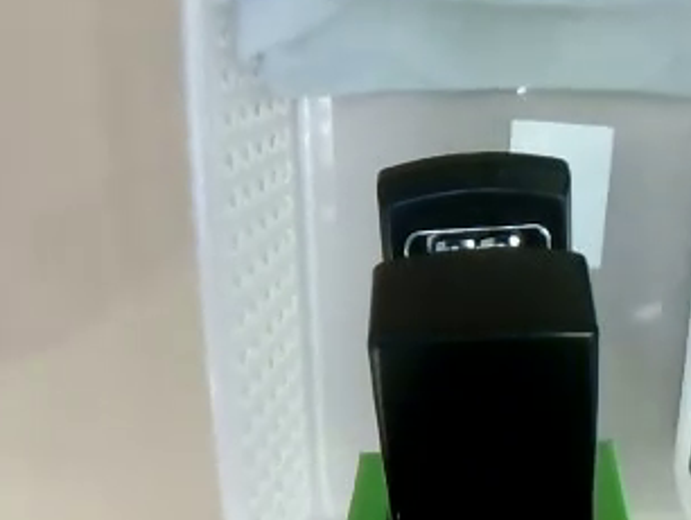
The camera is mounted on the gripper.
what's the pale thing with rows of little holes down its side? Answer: a white plastic basket
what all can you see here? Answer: there's a black stapler between green gripper tips, a white basket with holes in its side, some pale folded material and a white rectangular piece, with a beige surface on the left.
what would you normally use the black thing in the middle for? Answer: fastening sheets of paper together
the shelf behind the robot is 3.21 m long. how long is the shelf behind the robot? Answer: the shelf behind the robot is 3.21 m long.
Which one is deeper in the image, the point at x=369, y=71 or the stapler at x=486, y=451? Answer: the point at x=369, y=71
